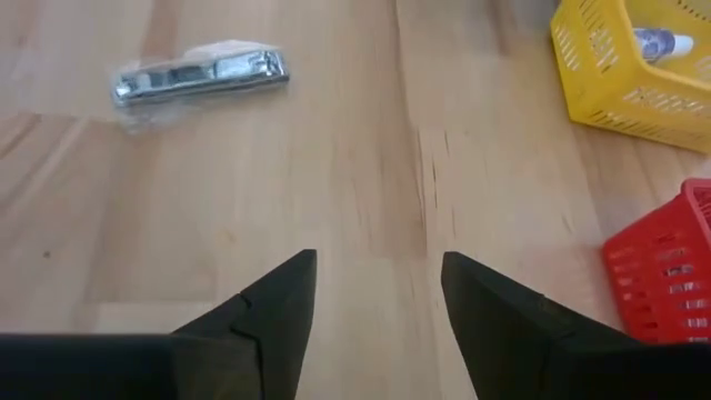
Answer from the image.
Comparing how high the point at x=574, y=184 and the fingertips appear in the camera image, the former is higher.
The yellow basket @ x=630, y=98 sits 197 mm from the camera.
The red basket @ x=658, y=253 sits 162 mm from the camera.
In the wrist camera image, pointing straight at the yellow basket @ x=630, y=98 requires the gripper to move up.
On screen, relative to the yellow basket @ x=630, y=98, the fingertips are lower.
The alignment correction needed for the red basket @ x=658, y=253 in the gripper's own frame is 128 mm to the right and 23 mm down.
